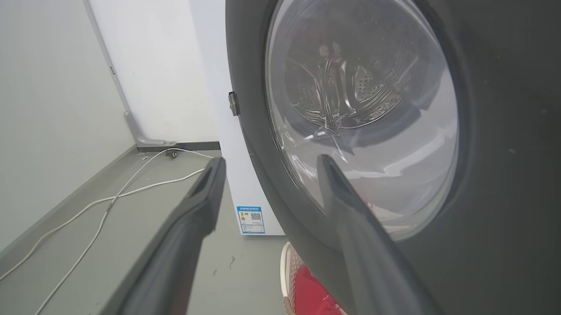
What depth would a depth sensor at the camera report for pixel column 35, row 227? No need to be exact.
29 inches.
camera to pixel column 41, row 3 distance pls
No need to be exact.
The camera is 28 inches from pixel column 41, row 3.
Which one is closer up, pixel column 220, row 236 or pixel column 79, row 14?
Pixel column 220, row 236 sits closer.
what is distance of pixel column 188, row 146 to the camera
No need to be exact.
Close to 49 inches.
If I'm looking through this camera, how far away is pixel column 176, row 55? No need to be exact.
The camera is 39 inches from pixel column 176, row 55.
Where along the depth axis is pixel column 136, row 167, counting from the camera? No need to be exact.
Close to 46 inches.
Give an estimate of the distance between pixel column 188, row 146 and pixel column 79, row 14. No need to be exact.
Estimated: 28 inches.
